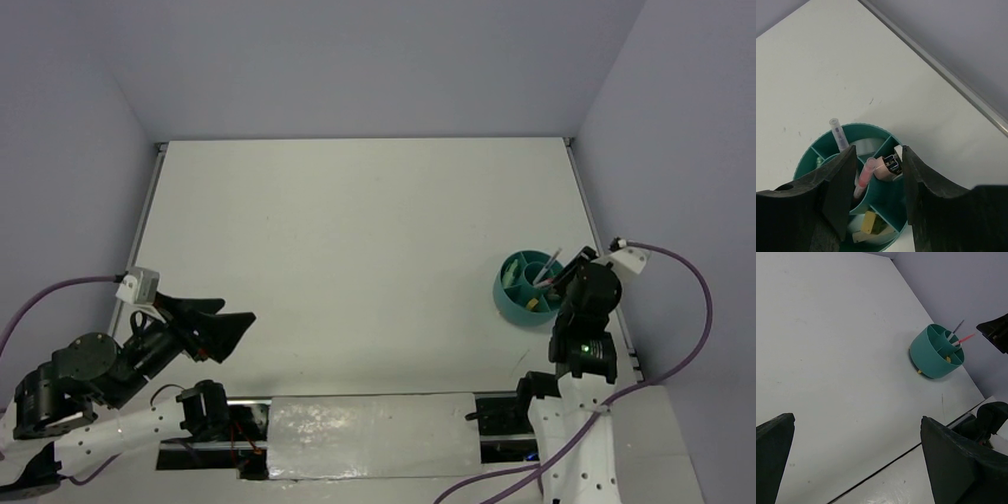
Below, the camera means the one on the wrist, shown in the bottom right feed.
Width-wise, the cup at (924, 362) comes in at 6 inches.
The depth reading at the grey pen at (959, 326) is 34 inches.
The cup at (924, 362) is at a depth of 26 inches.
